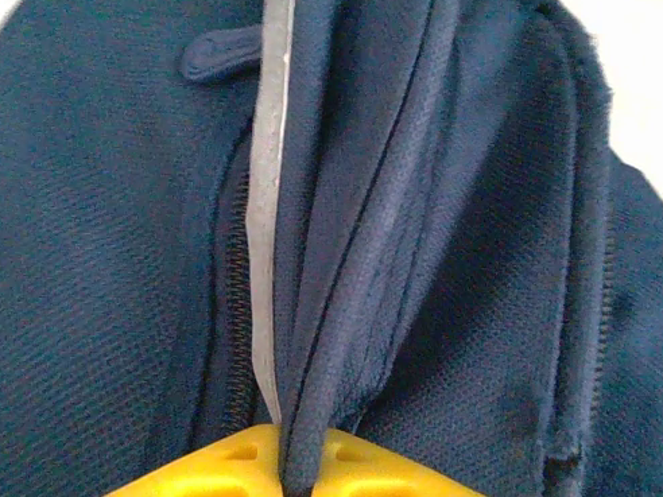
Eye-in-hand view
Is it the case that the surface at <187, 270> lies farther from the camera than the surface at <290, 450>?
yes
Is it the case that the surface at <113, 410> lies farther from the camera than the surface at <78, 179>?
no
Is it the case that the surface at <259, 492> lies farther from the camera than the surface at <58, 298>?
no
How far into the scene is the surface at <119, 349>, counting from the camera in cm?
Close to 13 centimeters.
How far apart are the surface at <187, 270> and the surface at <58, 298> in real space, point to point in cm?
Roughly 3 centimeters in a straight line.
For the log: distance between the surface at <113, 410> and the surface at <259, 492> in cm?
Close to 7 centimeters.
